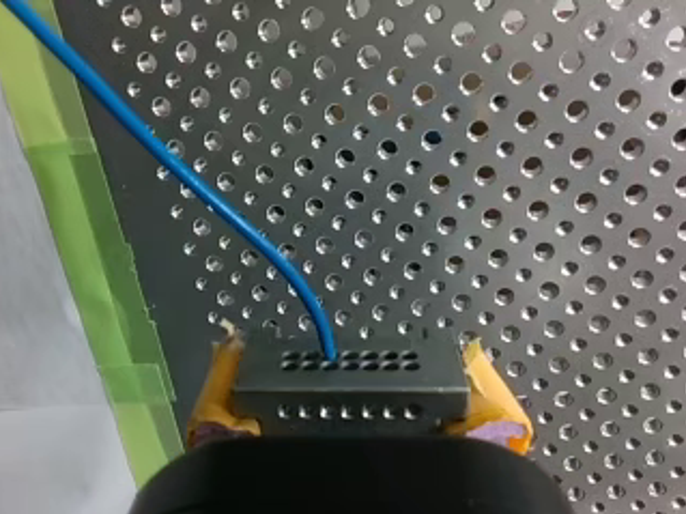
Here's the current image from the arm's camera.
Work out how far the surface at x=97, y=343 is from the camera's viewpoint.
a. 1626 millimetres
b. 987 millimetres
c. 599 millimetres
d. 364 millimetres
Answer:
d
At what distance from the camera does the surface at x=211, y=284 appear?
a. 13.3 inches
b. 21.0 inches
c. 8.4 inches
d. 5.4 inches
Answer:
a
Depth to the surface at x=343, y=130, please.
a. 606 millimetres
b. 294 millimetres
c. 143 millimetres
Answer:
b
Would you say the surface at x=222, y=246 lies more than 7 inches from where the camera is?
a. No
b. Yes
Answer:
b
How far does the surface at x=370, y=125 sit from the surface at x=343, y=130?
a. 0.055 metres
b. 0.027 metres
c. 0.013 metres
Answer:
c
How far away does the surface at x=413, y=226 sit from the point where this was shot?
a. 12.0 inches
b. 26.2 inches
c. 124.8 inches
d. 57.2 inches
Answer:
a
